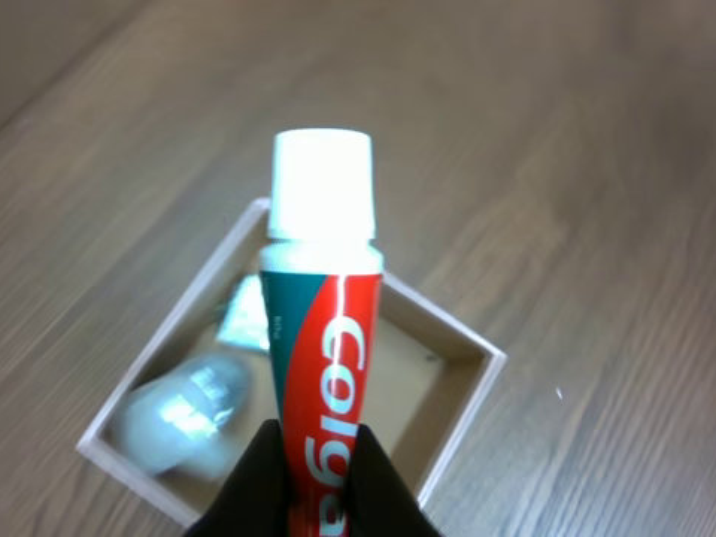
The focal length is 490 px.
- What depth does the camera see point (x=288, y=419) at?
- Looks like 7.9 centimetres.
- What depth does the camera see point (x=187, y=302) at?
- Looks like 29.7 centimetres.
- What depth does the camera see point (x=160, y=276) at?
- Looks like 39.3 centimetres.
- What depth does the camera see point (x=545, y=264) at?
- Looks like 45.1 centimetres.
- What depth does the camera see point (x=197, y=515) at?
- Looks like 27.3 centimetres.
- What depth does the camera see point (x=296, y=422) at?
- Looks like 7.8 centimetres.
